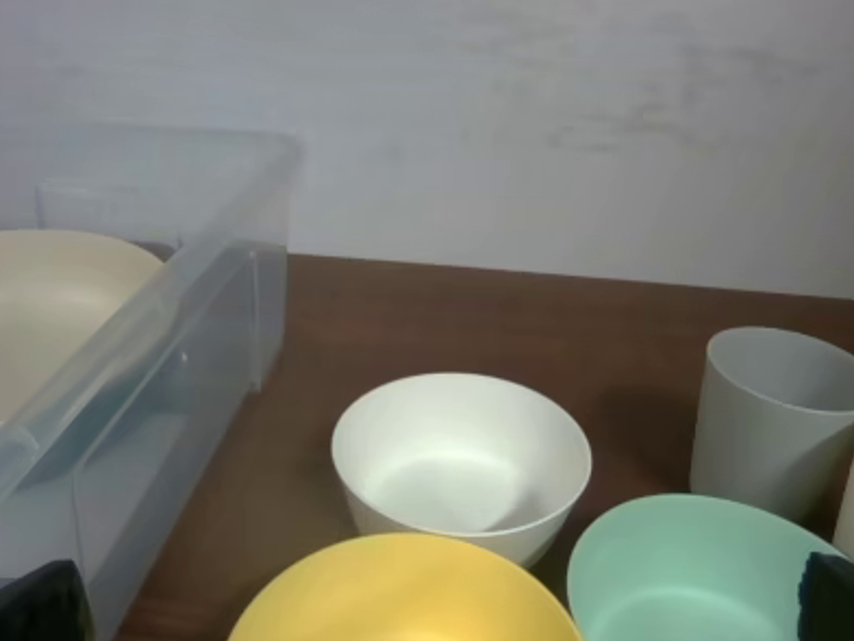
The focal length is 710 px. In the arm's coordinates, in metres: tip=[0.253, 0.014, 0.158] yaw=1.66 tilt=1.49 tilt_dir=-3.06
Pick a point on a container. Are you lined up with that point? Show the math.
Container: pixel (70, 492)
Spot straight below the gripper: below the image
Offset right in the image ~ -0.108 m
Offset up in the image ~ 0.100 m
Image right, in the arm's axes = (cos(yaw), sin(yaw)) = (cos(1.66), sin(1.66)) = (-0.089, 0.996)
Image up, in the arm's axes = (-sin(yaw), cos(yaw)) = (-0.996, -0.089)
Move = offset right * image right + offset up * image up = -0.108 * (-0.089, 0.996) + 0.100 * (-0.996, -0.089) = (-0.090, -0.116) m
Goal = tip + move = (0.253, 0.014) + (-0.090, -0.116) = (0.163, -0.102) m
Length of the move = sqrt((-0.090)**2 + (-0.116)**2) = 0.147 m
Lined up (within 0.02 m)? 0.147 >= 0.02, so no
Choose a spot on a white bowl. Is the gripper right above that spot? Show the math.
White bowl: pixel (461, 453)
Spot straight below the gripper: below the image
Offset right in the image ~ 0.024 m
Offset up in the image ~ 0.238 m
Image right, in the arm's axes = (cos(yaw), sin(yaw)) = (cos(1.66), sin(1.66)) = (-0.089, 0.996)
Image up, in the arm's axes = (-sin(yaw), cos(yaw)) = (-0.996, -0.089)
Move = offset right * image right + offset up * image up = 0.024 * (-0.089, 0.996) + 0.238 * (-0.996, -0.089) = (-0.239, 0.003) m
Goal = tip + move = (0.253, 0.014) + (-0.239, 0.003) = (0.014, 0.017) m
Length of the move = sqrt((-0.239)**2 + 0.003**2) = 0.239 m
Lined up (within 0.02 m)? 0.239 >= 0.02, so no
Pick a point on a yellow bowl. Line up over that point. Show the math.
Yellow bowl: pixel (403, 637)
Spot straight below the gripper: below the image
Offset right in the image ~ -0.002 m
Offset up in the image ~ 0.122 m
Image right, in the arm's axes = (cos(yaw), sin(yaw)) = (cos(1.66), sin(1.66)) = (-0.089, 0.996)
Image up, in the arm's axes = (-sin(yaw), cos(yaw)) = (-0.996, -0.089)
Move = offset right * image right + offset up * image up = -0.002 * (-0.089, 0.996) + 0.122 * (-0.996, -0.089) = (-0.121, -0.013) m
Goal = tip + move = (0.253, 0.014) + (-0.121, -0.013) = (0.132, 0.001) m
Length of the move = sqrt((-0.121)**2 + (-0.013)**2) = 0.122 m
Lined up to begin with (within 0.02 m)? 0.122 >= 0.02, so no
